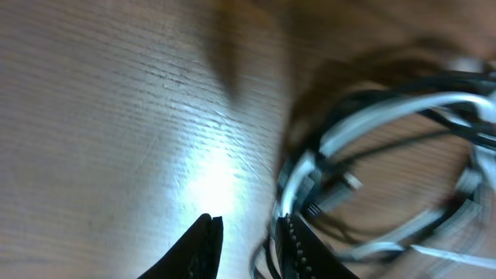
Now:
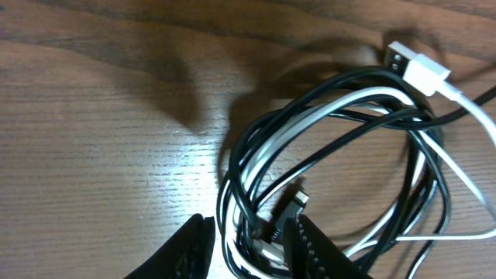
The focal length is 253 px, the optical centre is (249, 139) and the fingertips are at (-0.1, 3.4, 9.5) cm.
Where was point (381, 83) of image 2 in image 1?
[476, 91]
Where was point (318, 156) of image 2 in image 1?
[382, 149]
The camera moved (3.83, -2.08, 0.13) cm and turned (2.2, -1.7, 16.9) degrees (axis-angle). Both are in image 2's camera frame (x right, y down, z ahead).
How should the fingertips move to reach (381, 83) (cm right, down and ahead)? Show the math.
Match in image 1: (476, 91)
Lens distortion: small
Without the rotation = (476, 91) rotated by (-2.2, 1.7, -16.9) degrees = (464, 34)
Parallax in x = 464 − 381 = 83 px
Pixels from centre = 464 − 249 = 215 px
Depth = (focal length × move right − pixels from centre × move ahead) / parallax = (253 × 3.83 − 215 × 0.13) / 83 = (968.99 − 27.95) / 83 = 941.04 / 83 = 11.3 cm
Right of the camera = (x − centre x) × depth / focal length = (381 − 249) × 11.3 / 253 = 5.9 cm
Down from the camera = (y − centre y) × depth / focal length = (83 − 139) × 11.3 / 253 = -2.5 cm
Offset = (right, down, depth) − fingertips = (5.9, -2.5, 11.3) − (-0.1, 3.4, 9.5) = (6.0, -5.9, 1.8) cm
Is that point where the fingertips would close? no
